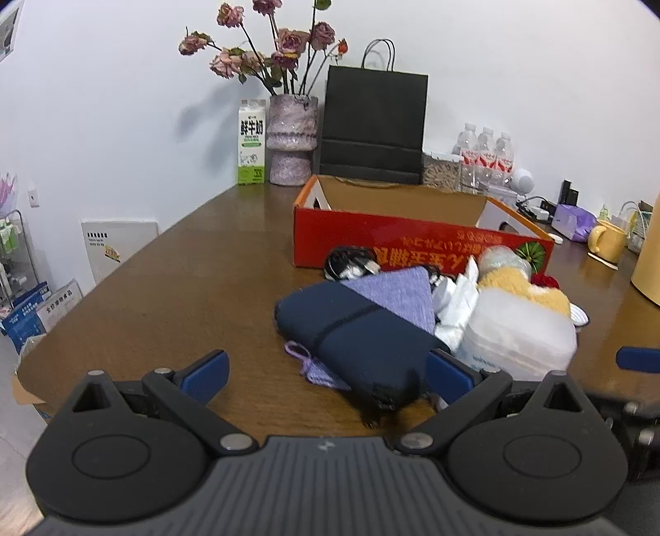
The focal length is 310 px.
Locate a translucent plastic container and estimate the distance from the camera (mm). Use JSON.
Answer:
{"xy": [515, 334], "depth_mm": 136}

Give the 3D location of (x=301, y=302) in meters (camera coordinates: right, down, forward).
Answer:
(-0.020, 0.021, 0.242)

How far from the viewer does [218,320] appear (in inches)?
10.37

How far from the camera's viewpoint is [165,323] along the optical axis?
0.251m

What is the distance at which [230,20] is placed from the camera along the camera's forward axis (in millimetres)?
513

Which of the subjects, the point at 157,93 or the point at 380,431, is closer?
the point at 380,431

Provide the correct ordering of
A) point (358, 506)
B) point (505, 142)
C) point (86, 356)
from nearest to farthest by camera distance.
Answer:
point (358, 506) → point (86, 356) → point (505, 142)

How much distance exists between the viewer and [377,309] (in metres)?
0.232

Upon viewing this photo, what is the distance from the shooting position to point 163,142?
2.793ft

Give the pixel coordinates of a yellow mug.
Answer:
[606, 241]

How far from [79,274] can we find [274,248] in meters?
1.313

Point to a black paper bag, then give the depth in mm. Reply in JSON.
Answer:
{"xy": [373, 123], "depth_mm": 703}

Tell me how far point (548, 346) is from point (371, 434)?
0.114m

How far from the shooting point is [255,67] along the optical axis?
0.650 meters

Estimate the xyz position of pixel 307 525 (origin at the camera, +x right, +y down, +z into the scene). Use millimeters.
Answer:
(-3, 39, 37)

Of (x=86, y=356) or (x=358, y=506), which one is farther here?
(x=86, y=356)

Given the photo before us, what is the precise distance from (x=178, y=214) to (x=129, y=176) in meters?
0.254

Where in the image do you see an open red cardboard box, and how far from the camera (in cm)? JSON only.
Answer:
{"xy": [412, 243], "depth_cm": 33.5}

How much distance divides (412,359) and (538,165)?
3.210 feet

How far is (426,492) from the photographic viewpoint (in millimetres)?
43

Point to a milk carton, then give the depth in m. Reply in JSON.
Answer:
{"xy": [251, 142], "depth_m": 0.754}

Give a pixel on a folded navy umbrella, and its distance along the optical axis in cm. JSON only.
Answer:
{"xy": [351, 330], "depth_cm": 20.9}

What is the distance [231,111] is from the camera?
2.641 ft
